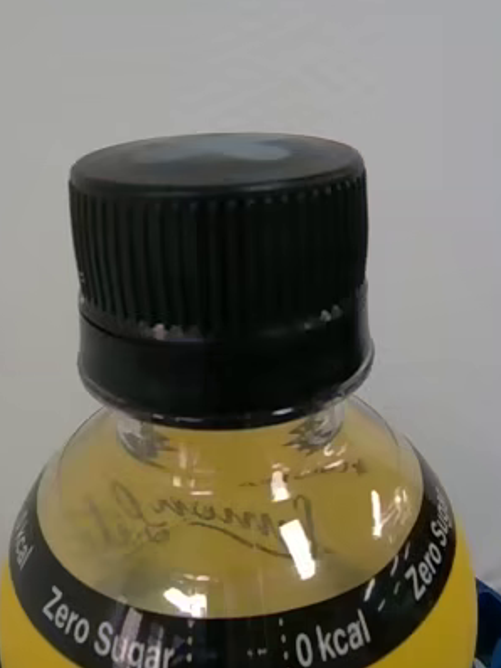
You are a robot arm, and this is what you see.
Verify: the surface at (242, 56) has smaller depth from the camera than the surface at (488, 197).
yes
Verify: the surface at (500, 495) has smaller depth from the camera than the surface at (468, 95).
no
Depth to the surface at (404, 123), please. Tell me briefly.
Depth: 27.7 cm.
What depth would a depth sensor at the camera report for the surface at (355, 64)? Tell me briefly.
Roughly 26.4 cm from the viewpoint.
From the camera, how far is the surface at (471, 100)? Answer in a sentence.
It's roughly 29.3 cm from the lens.
